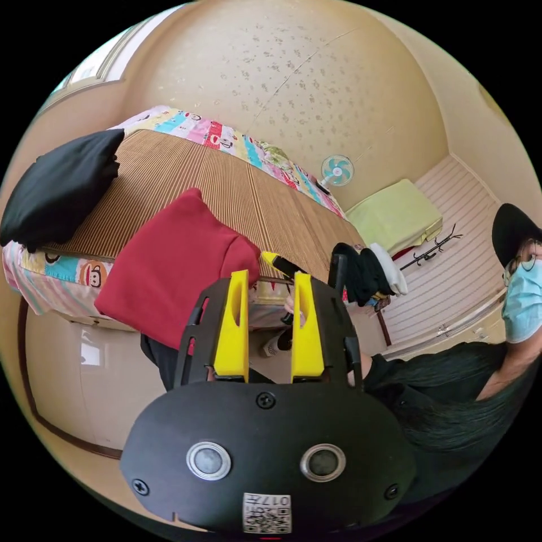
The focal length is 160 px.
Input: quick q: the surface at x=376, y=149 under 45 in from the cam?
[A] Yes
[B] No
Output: [B] No
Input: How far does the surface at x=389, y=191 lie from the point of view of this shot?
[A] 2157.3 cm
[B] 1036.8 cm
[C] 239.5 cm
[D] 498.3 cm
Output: [C] 239.5 cm
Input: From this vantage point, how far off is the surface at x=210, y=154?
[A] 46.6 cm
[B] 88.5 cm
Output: [B] 88.5 cm
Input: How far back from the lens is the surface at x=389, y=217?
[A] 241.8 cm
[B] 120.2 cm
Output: [A] 241.8 cm
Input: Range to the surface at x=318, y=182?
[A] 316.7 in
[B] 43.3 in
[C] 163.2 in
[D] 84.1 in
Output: [D] 84.1 in
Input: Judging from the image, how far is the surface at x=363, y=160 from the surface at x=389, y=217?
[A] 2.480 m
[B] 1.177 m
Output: [B] 1.177 m
